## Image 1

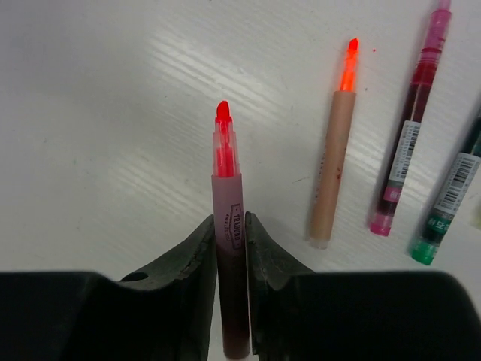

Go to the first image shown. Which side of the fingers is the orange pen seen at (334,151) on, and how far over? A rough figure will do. Roughly 5 cm right.
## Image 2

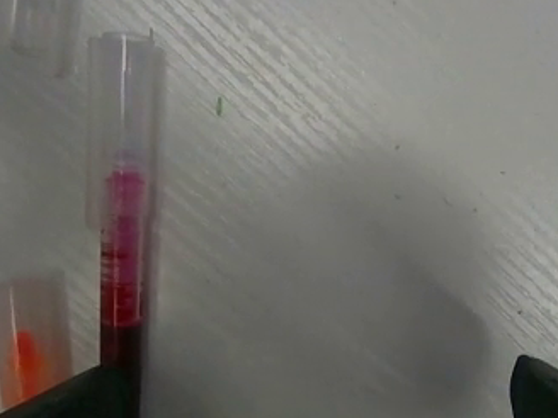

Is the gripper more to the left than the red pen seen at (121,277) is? Nope.
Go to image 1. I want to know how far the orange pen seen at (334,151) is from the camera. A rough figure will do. 15 cm from the camera.
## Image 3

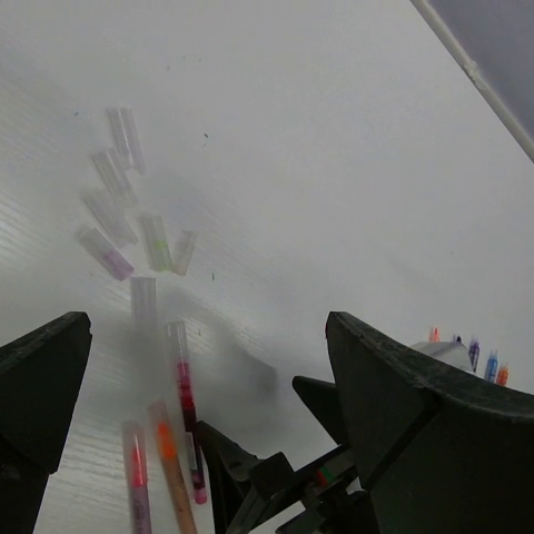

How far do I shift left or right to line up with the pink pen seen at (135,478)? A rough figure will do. About 6 cm left.
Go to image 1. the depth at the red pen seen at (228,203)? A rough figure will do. Roughly 11 cm from the viewpoint.
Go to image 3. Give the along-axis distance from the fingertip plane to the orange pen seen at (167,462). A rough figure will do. The orange pen seen at (167,462) is 1 cm ahead.
